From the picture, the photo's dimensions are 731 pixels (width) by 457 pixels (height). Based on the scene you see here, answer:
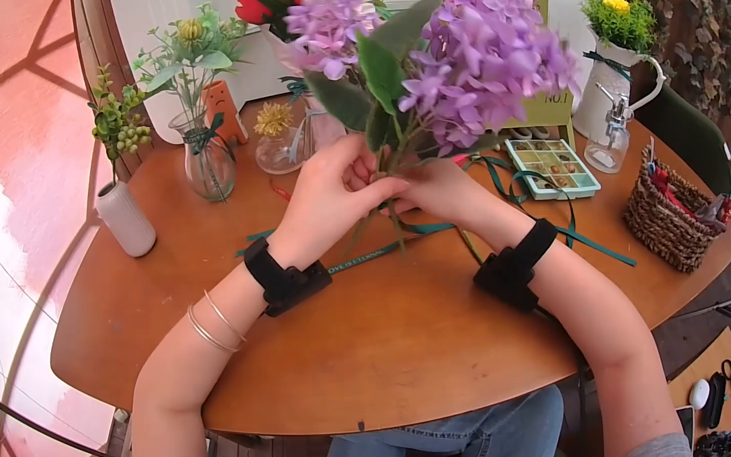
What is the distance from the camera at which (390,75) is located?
197 mm

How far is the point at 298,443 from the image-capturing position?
2.552 ft

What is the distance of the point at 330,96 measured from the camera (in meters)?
0.24

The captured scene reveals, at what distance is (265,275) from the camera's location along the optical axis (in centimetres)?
21.7

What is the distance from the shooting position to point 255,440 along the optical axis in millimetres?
780

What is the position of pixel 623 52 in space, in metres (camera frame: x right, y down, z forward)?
(0.466, -0.307, 0.344)

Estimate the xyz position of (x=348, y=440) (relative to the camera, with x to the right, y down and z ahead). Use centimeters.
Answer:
(-2.5, 32.1, 39.1)

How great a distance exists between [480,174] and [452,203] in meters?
0.24

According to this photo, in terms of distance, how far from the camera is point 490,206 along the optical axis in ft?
0.77

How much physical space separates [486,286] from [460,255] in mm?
63

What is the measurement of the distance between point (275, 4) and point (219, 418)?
17.70 inches

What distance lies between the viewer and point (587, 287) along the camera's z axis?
7.95 inches

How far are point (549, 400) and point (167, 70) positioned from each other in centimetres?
60.2

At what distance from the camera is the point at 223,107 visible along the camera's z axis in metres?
0.51

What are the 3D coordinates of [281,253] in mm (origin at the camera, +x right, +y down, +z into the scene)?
(-61, 18, 222)

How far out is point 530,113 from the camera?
1.469 feet

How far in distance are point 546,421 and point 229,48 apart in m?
0.62

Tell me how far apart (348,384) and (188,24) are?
393 millimetres
